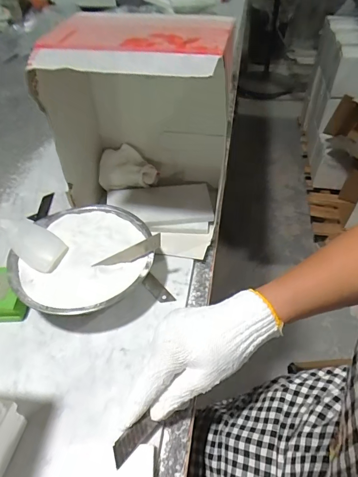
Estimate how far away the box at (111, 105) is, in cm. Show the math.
Edges: (163, 13), (165, 255)
Physical size ≈ 30.5 cm
Size in the image = √((165 - 163)² + (255 - 13)²) = 242 px
Focal length ≈ 360 px
Distance from the camera = focal length × physical size / size in the image = 360 × 30.5 / 242 = 45.4 cm
